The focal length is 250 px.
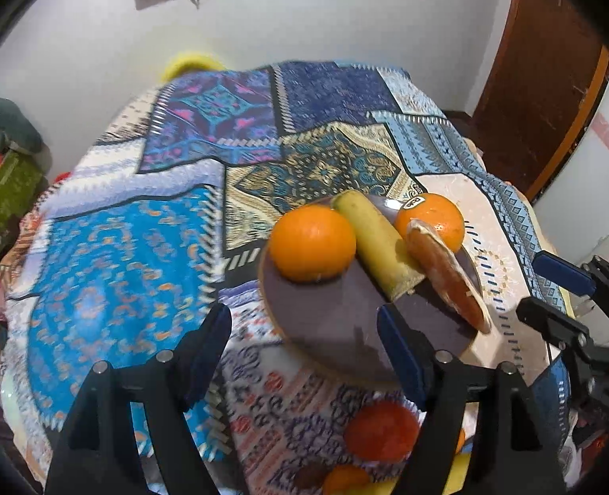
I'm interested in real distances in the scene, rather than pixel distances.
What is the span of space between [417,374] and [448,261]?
0.093 metres

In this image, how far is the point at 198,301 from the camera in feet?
0.596

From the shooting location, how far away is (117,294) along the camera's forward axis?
0.160 meters

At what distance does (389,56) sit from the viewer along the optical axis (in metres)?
1.024

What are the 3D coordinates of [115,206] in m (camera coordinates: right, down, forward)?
(-0.219, -0.047, 0.218)

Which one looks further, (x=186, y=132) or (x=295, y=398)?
(x=186, y=132)

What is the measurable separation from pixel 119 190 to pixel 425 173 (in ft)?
1.297

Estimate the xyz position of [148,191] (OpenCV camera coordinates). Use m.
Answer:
(-0.180, -0.064, 0.235)

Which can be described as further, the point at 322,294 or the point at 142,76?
the point at 142,76

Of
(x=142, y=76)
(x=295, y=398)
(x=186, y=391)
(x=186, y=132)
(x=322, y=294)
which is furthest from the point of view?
(x=142, y=76)

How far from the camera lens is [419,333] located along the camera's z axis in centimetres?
8.7

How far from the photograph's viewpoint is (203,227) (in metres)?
0.218

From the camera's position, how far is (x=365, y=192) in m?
0.266

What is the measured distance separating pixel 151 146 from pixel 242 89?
0.187m

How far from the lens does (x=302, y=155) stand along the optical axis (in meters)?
0.295

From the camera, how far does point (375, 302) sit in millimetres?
186

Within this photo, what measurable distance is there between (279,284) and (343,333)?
0.061 meters

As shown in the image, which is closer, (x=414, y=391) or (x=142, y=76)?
(x=414, y=391)

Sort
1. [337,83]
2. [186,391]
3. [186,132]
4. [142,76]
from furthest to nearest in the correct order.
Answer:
1. [142,76]
2. [337,83]
3. [186,132]
4. [186,391]

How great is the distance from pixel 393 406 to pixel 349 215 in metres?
0.156

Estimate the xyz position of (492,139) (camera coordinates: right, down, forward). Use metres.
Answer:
(1.515, -0.861, 1.396)

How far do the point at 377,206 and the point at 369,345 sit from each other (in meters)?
0.134

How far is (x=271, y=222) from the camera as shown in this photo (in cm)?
23.2
